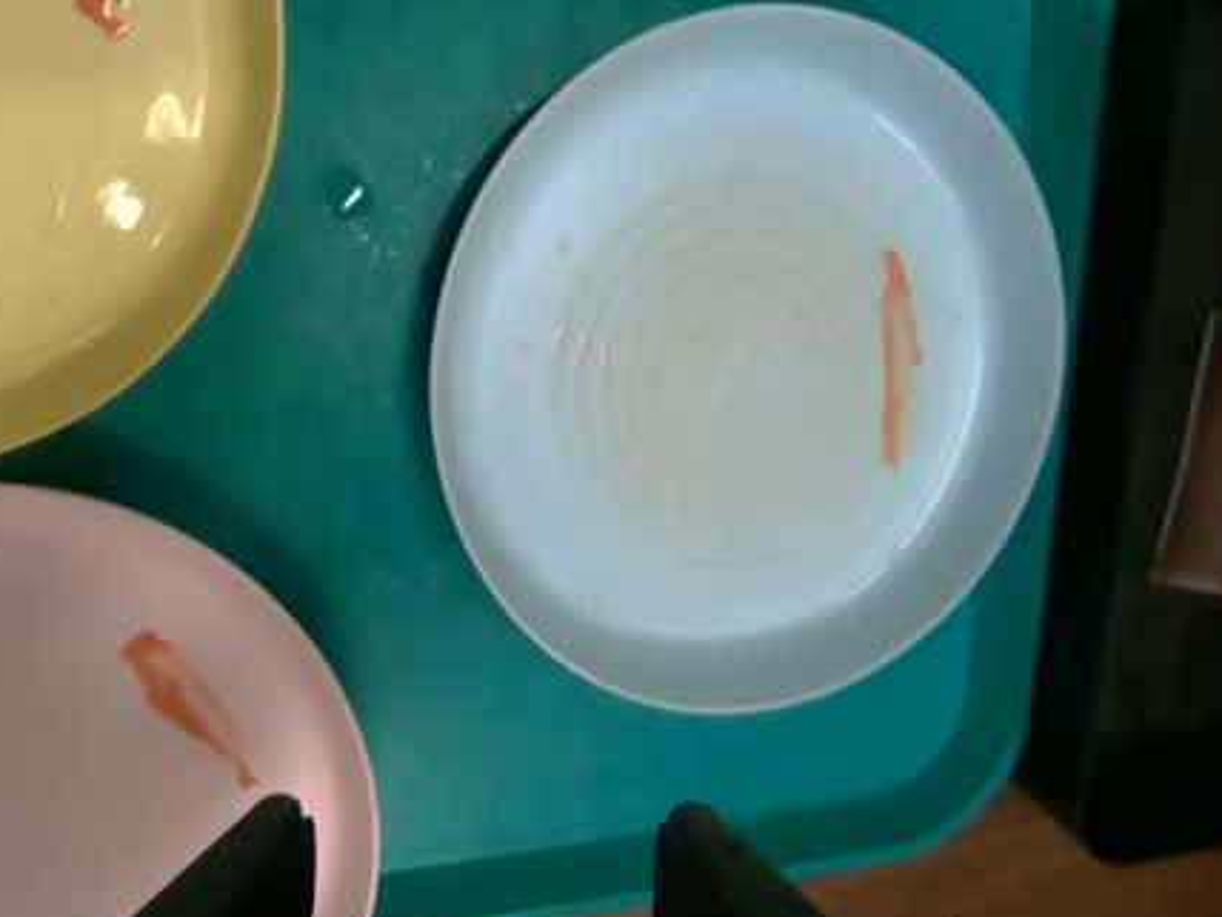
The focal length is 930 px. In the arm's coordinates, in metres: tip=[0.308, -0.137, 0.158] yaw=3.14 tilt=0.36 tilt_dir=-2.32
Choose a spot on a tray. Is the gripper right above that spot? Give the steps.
Tray: pixel (264, 444)
Going straight down, the gripper lands at: (334, 530)
Gap right in the image ≈ -0.017 m
Gap up in the image ≈ 0.023 m
Image right, in the arm's axes = (cos(yaw), sin(yaw)) = (cos(3.14), sin(3.14)) = (-1.000, 0.002)
Image up, in the arm's axes = (-sin(yaw), cos(yaw)) = (-0.002, -1.000)
Move = gap right × image right + gap up × image up = -0.017 × (-1.000, 0.002) + 0.023 × (-0.002, -1.000) = (0.017, -0.023) m
Goal = tip + move = (0.308, -0.137) + (0.017, -0.023) = (0.325, -0.160) m
Length of the move = √(0.017² + (-0.023)²) = 0.029 m
Lined up (within 0.02 m)? 0.029 ≥ 0.02, so no
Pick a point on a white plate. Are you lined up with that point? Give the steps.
White plate: pixel (763, 158)
Going straight down, the gripper lands at: (334, 530)
Gap right in the image ≈ 0.117 m
Gap up in the image ≈ 0.099 m
Image right, in the arm's axes = (cos(yaw), sin(yaw)) = (cos(3.14), sin(3.14)) = (-1.000, 0.002)
Image up, in the arm's axes = (-sin(yaw), cos(yaw)) = (-0.002, -1.000)
Move = gap right × image right + gap up × image up = 0.117 × (-1.000, 0.002) + 0.099 × (-0.002, -1.000) = (-0.117, -0.099) m
Goal = tip + move = (0.308, -0.137) + (-0.117, -0.099) = (0.191, -0.236) m
Length of the move = √((-0.117)² + (-0.099)²) = 0.153 m
Lined up (within 0.02 m)? 0.153 ≥ 0.02, so no
